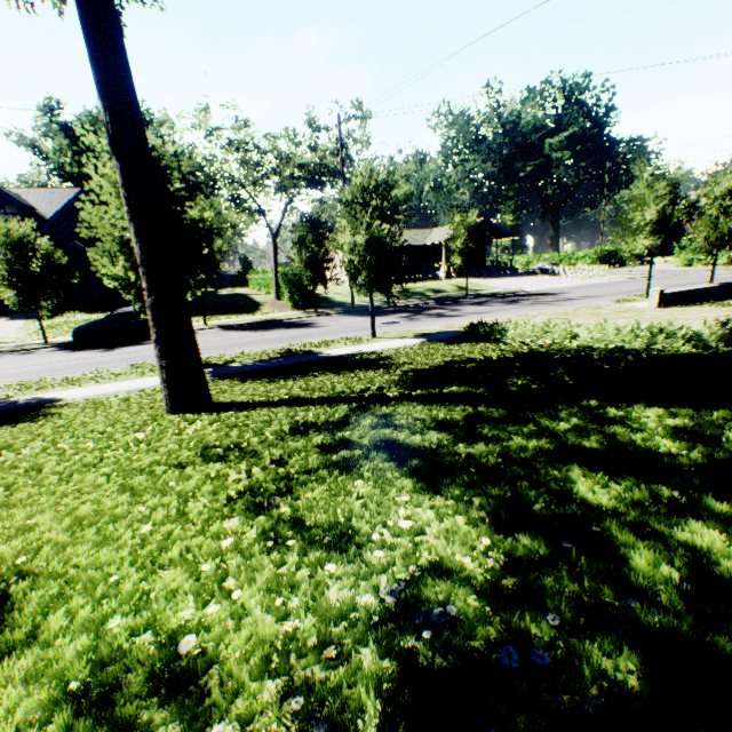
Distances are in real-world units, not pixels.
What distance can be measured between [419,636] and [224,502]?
6.56 ft

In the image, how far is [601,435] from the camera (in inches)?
137

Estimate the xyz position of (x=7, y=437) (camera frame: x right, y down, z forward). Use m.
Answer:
(-6.46, 1.29, 6.59)

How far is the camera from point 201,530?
2.72 m

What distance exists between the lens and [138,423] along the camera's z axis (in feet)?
21.5

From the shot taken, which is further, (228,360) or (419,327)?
(419,327)

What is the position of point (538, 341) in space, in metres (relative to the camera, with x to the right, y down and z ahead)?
(4.95, -0.71, 10.52)

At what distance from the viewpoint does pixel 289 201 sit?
30234 mm

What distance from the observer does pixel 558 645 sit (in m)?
1.62

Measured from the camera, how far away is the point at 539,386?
5.52 m

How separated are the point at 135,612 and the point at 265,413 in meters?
3.86

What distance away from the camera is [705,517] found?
2.21 m

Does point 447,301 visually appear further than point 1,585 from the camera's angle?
Yes

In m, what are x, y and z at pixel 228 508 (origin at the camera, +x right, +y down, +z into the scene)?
(-1.11, 1.15, 2.96)

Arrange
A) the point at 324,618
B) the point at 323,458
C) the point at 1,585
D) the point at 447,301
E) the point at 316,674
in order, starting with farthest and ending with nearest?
the point at 447,301
the point at 323,458
the point at 1,585
the point at 324,618
the point at 316,674

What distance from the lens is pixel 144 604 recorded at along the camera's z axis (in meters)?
2.07

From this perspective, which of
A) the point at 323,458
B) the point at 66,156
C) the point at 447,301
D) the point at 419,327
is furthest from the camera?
the point at 66,156

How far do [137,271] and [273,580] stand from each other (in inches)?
444

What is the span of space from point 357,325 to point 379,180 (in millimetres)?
7135

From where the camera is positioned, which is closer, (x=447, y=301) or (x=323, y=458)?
(x=323, y=458)

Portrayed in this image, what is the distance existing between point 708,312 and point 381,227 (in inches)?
501

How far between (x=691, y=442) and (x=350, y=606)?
321 centimetres

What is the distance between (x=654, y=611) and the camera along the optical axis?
1.66 m
